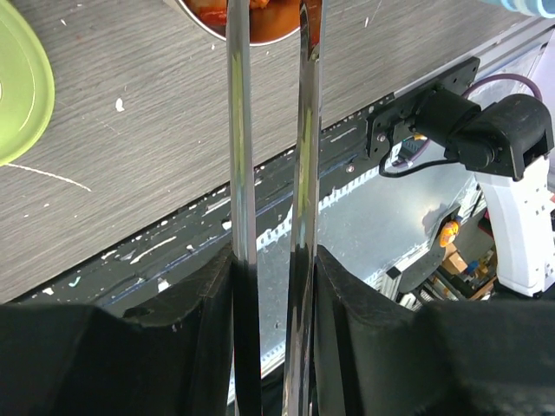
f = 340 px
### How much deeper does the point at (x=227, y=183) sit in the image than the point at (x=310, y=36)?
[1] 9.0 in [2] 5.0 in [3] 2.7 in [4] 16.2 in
[1]

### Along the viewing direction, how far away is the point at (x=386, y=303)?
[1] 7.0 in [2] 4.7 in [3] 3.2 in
[3]

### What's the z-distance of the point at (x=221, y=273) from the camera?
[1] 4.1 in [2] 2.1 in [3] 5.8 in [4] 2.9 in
[1]

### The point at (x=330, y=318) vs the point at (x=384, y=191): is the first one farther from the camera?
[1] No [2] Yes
[1]

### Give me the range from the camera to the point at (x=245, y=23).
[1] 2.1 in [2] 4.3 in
[2]

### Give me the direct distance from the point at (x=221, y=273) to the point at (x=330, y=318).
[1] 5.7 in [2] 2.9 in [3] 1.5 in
[3]

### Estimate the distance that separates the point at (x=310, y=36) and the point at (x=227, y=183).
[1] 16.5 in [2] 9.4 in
[2]

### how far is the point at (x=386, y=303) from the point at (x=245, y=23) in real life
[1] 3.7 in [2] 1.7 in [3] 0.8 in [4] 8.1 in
[1]

